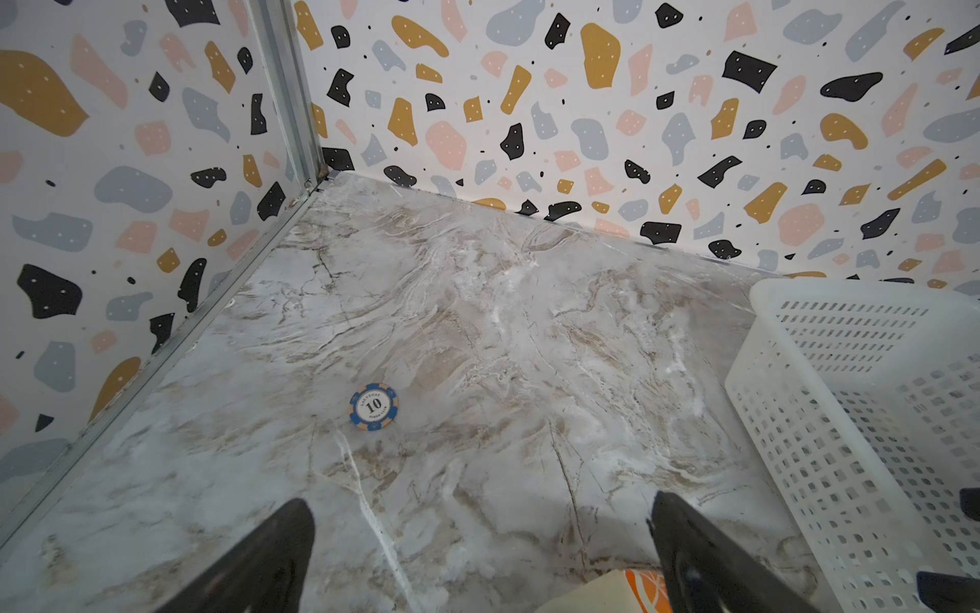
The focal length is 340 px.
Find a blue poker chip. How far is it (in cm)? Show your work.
Pixel: (375, 399)
Edge pixels: (350, 406), (397, 406)
Apparent size = 397 - 350 = 47 px
Physical size ≈ 3.8 cm
Distance = focal length * physical size / apparent size = 340 * 3.8 / 47 = 27.5 cm
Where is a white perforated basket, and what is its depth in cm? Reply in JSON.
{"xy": [852, 384], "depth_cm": 38.9}
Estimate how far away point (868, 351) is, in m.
0.361
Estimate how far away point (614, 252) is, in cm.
47.1
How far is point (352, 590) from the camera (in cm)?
21.8
